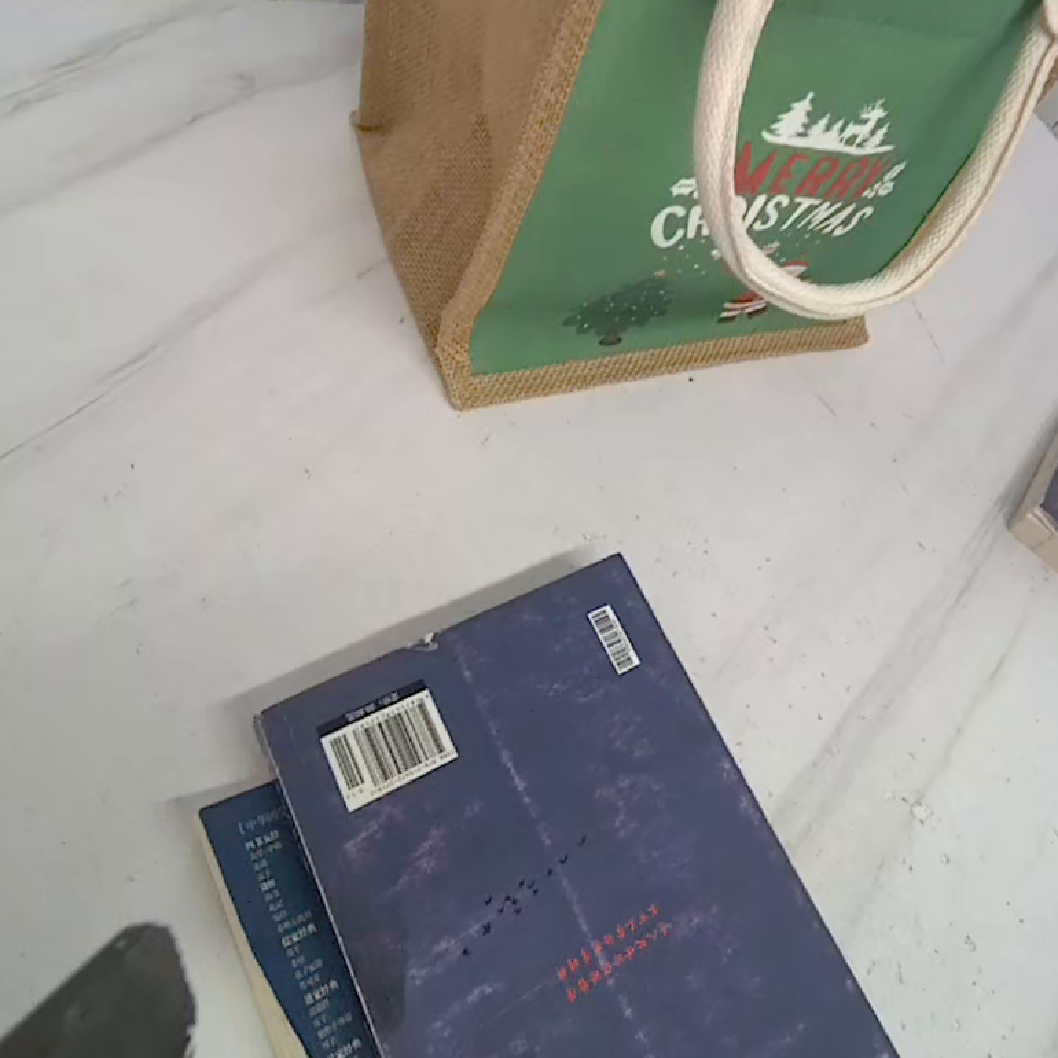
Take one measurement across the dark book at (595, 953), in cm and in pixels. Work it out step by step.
True size ≈ 14.4 cm
Edge pixels: (379, 1049), (792, 867)
Apparent size = √((792 − 379)² + (1049 − 867)²) = 451 px
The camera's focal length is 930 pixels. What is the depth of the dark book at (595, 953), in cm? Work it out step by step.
Distance = focal length × true size / apparent size = 930 × 14.4 / 451 = 29.7 cm
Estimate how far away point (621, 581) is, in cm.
36.6
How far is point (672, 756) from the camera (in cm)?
33.5
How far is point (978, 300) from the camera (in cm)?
59.8
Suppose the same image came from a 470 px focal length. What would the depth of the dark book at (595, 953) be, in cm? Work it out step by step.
Distance = focal length × true size / apparent size = 470 × 14.4 / 451 = 15.0 cm
